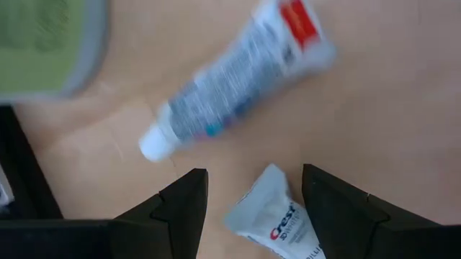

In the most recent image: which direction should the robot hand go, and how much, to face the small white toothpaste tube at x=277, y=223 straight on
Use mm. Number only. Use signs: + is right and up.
10, -18
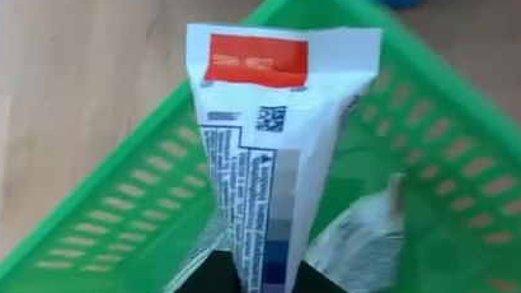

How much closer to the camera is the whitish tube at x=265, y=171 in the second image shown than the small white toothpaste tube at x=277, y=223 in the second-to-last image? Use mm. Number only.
28
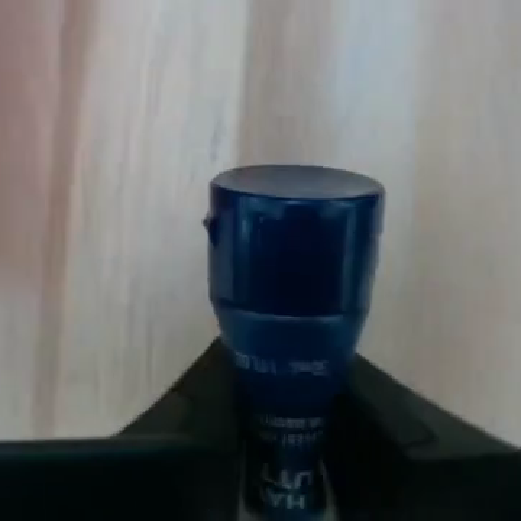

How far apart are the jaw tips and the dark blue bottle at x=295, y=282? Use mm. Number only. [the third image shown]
43
